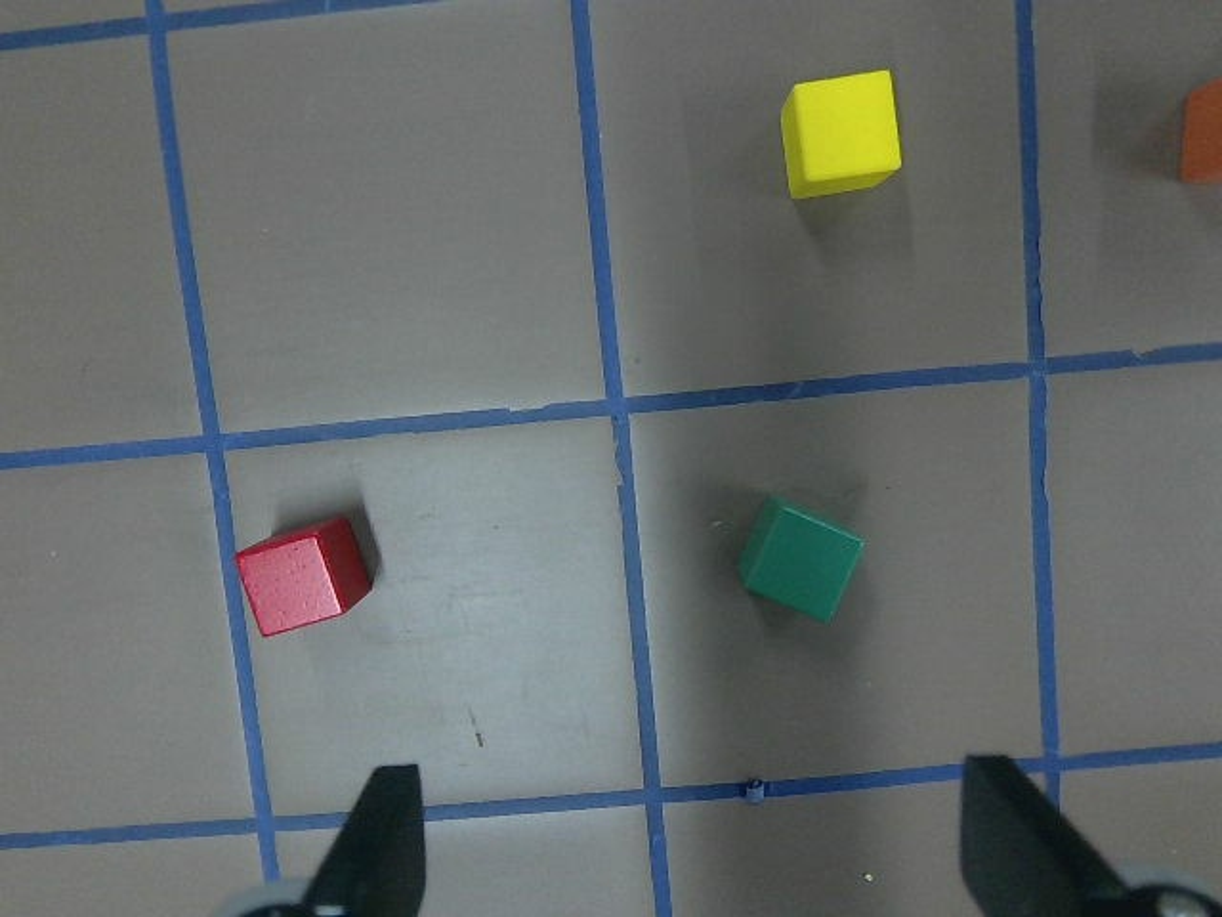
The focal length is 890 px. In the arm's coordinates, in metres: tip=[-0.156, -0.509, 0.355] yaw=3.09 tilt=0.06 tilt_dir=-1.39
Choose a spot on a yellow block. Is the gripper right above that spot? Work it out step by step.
Yellow block: pixel (837, 123)
Spot straight below the gripper: (651, 526)
Offset right in the image ~ 0.098 m
Offset up in the image ~ 0.209 m
Image right, in the arm's axes = (cos(yaw), sin(yaw)) = (cos(3.09), sin(3.09)) = (-0.999, 0.052)
Image up, in the arm's axes = (-sin(yaw), cos(yaw)) = (-0.052, -0.999)
Move = offset right * image right + offset up * image up = 0.098 * (-0.999, 0.052) + 0.209 * (-0.052, -0.999) = (-0.109, -0.204) m
New position = tip + move = (-0.156, -0.509) + (-0.109, -0.204) = (-0.265, -0.713) m
Length of the move = sqrt((-0.109)**2 + (-0.204)**2) = 0.231 m
Lined up (within 0.02 m)? 0.231 >= 0.02, so no
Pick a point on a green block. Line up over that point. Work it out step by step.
Green block: pixel (799, 558)
Spot straight below the gripper: (651, 526)
Offset right in the image ~ 0.077 m
Offset up in the image ~ -0.013 m
Image right, in the arm's axes = (cos(yaw), sin(yaw)) = (cos(3.09), sin(3.09)) = (-0.999, 0.052)
Image up, in the arm's axes = (-sin(yaw), cos(yaw)) = (-0.052, -0.999)
Move = offset right * image right + offset up * image up = 0.077 * (-0.999, 0.052) + (-0.013) * (-0.052, -0.999) = (-0.076, 0.017) m
New position = tip + move = (-0.156, -0.509) + (-0.076, 0.017) = (-0.232, -0.492) m
Length of the move = sqrt((-0.076)**2 + 0.017**2) = 0.078 m
Already lined up (within 0.02 m)? 0.078 >= 0.02, so no
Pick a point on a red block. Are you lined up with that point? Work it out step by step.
Red block: pixel (302, 577)
Spot straight below the gripper: (651, 526)
Offset right in the image ~ -0.189 m
Offset up in the image ~ -0.018 m
Image right, in the arm's axes = (cos(yaw), sin(yaw)) = (cos(3.09), sin(3.09)) = (-0.999, 0.052)
Image up, in the arm's axes = (-sin(yaw), cos(yaw)) = (-0.052, -0.999)
Move = offset right * image right + offset up * image up = -0.189 * (-0.999, 0.052) + (-0.018) * (-0.052, -0.999) = (0.190, 0.008) m
New position = tip + move = (-0.156, -0.509) + (0.190, 0.008) = (0.034, -0.501) m
Length of the move = sqrt(0.190**2 + 0.008**2) = 0.190 m
Lined up (within 0.02 m)? 0.190 >= 0.02, so no
